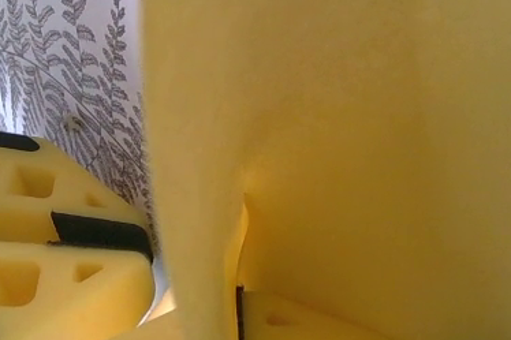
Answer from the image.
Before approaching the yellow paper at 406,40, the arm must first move 1.9 cm to the right and 5.3 cm up.
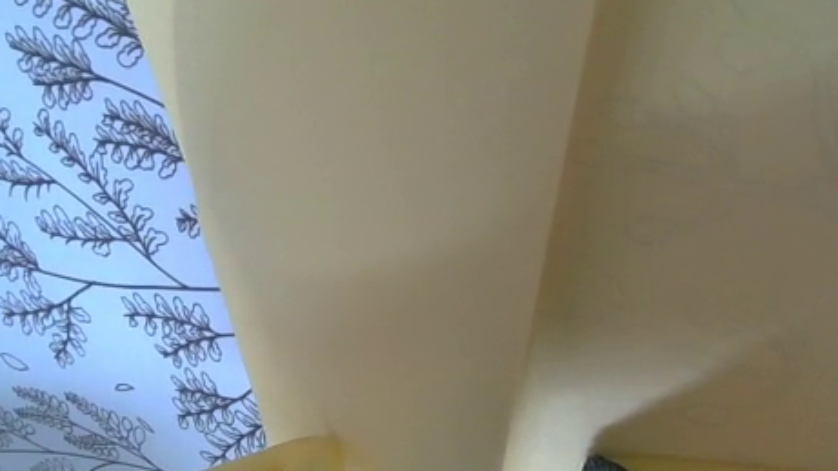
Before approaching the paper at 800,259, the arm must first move 2.9 cm to the right and 3.7 cm up.
